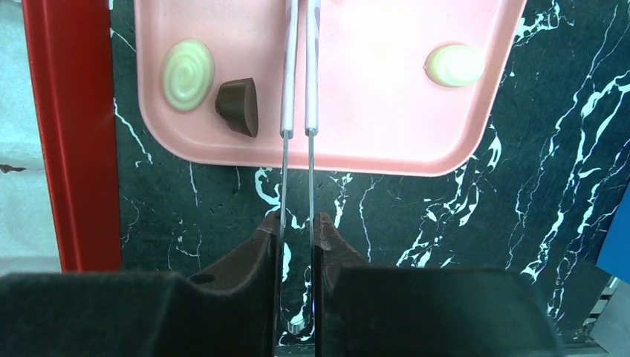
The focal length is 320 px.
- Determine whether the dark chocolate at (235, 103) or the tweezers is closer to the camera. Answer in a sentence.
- The dark chocolate is closer.
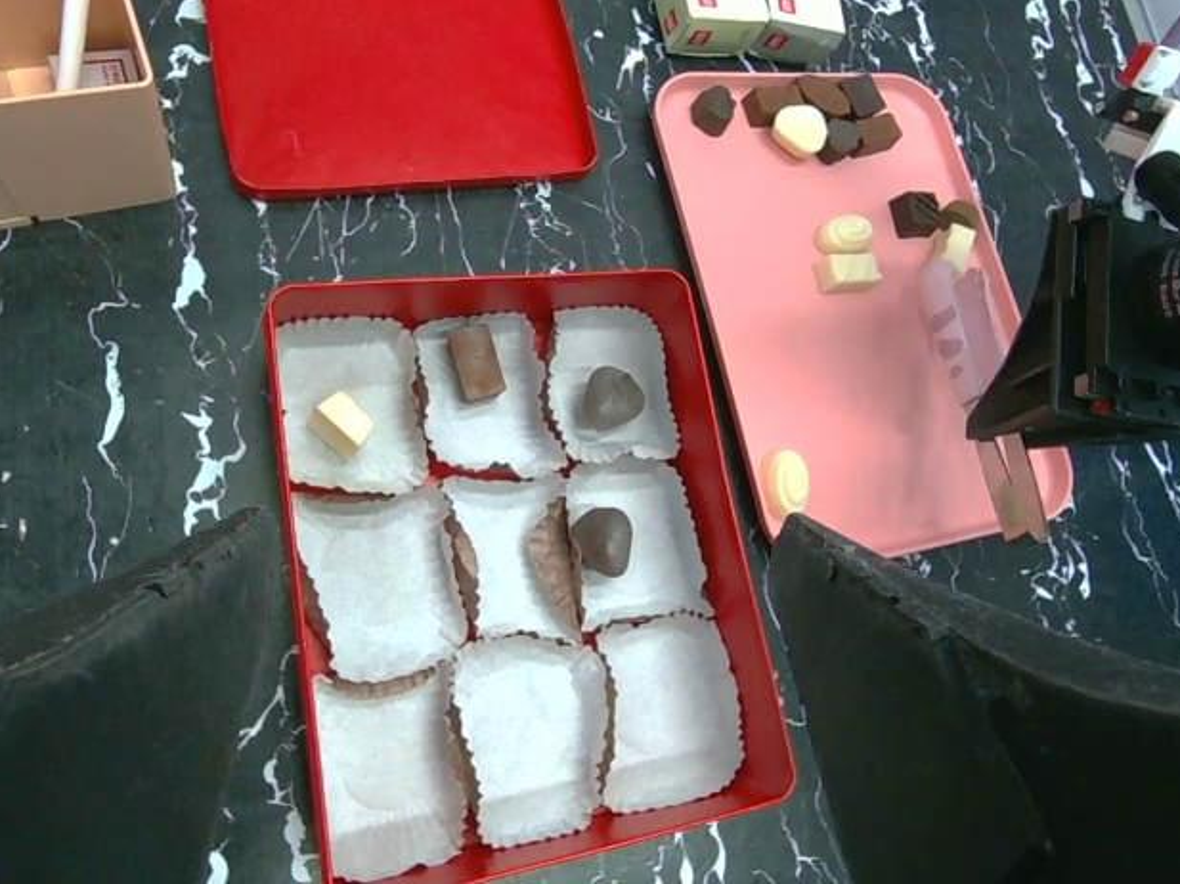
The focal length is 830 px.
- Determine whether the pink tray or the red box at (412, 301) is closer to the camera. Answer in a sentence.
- The red box is closer.
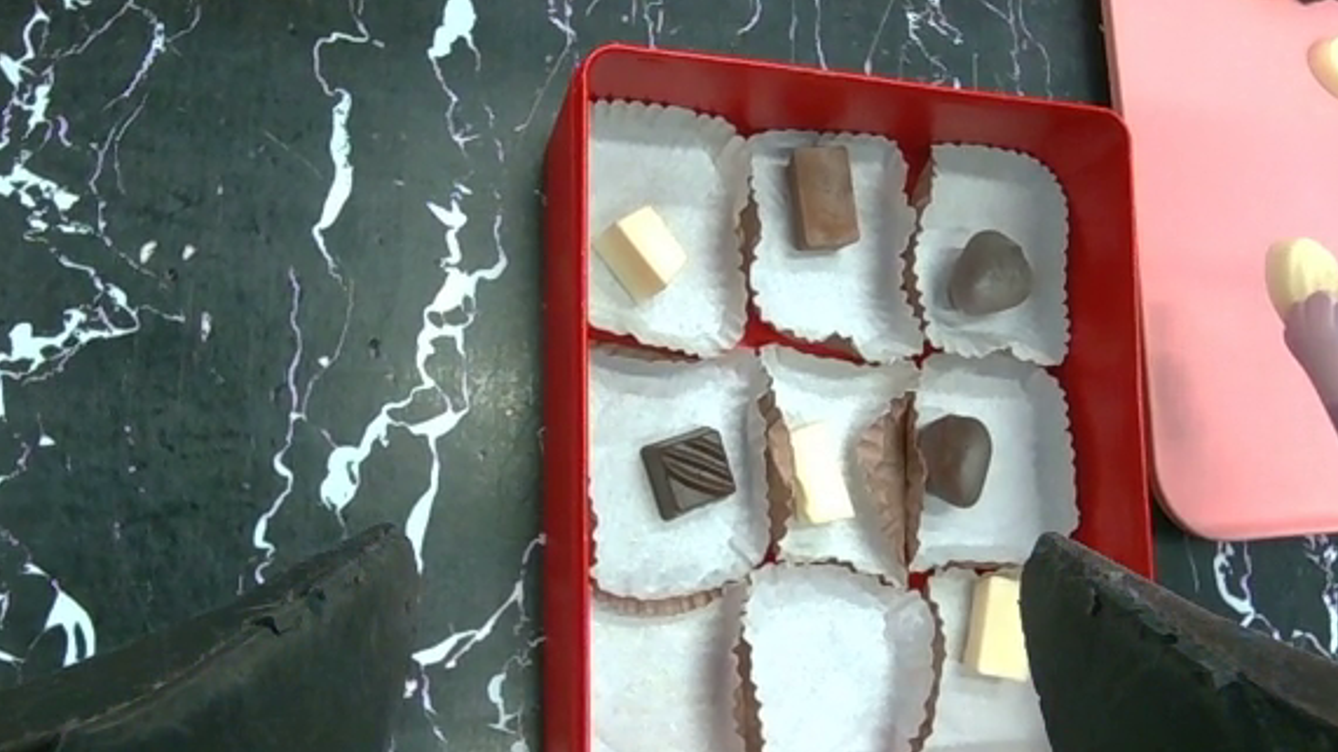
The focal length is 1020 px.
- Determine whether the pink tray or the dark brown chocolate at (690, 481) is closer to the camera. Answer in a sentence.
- The dark brown chocolate is closer.
